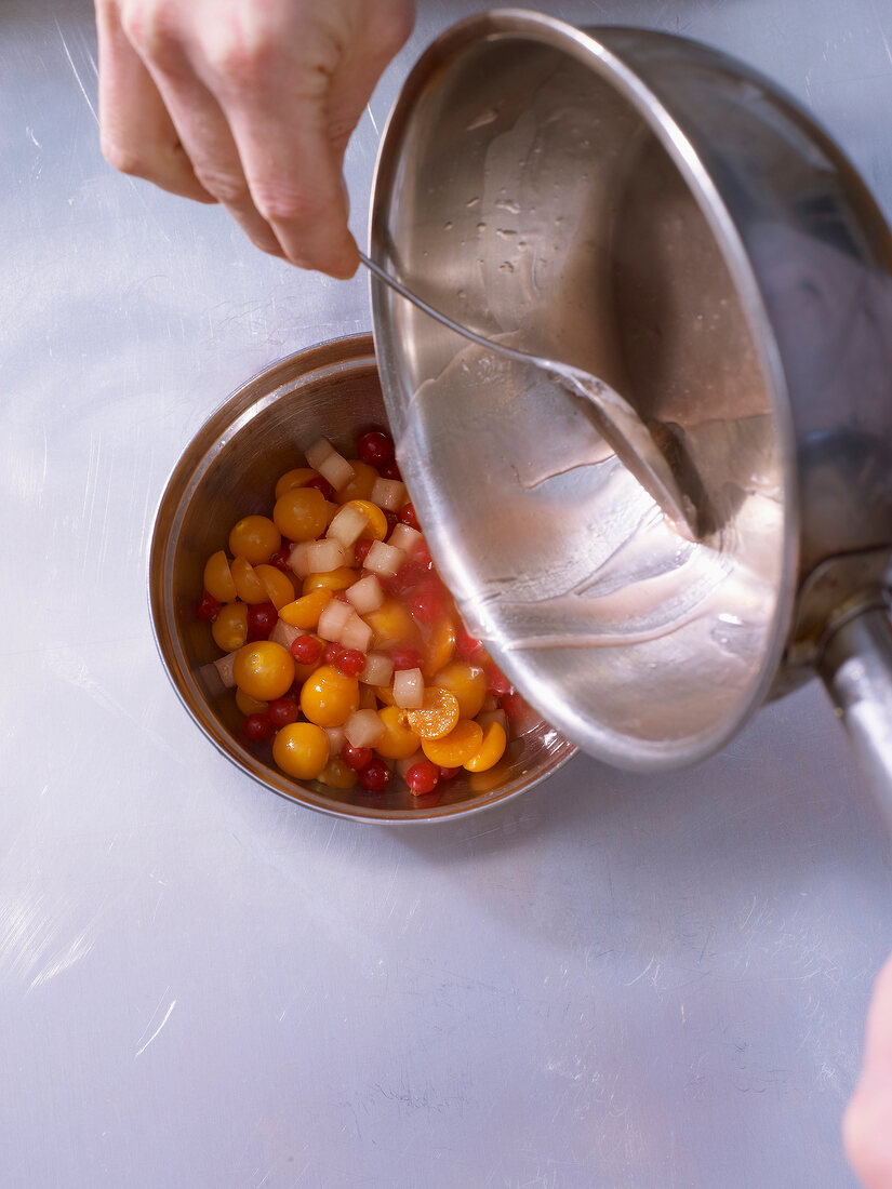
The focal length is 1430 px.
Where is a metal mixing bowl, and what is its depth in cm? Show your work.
Location: (245, 489)
Edges: (227, 403), (388, 820)
Size in pixels = sqrt((388 - 227)^2 + (820 - 403)^2) = 447 px
True size: about 15.0 cm
Depth = focal length * true size / size in pixels = 1430 * 15.0 / 447 = 48.0 cm
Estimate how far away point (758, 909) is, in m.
0.475
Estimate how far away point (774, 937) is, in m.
0.473
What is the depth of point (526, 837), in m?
0.482
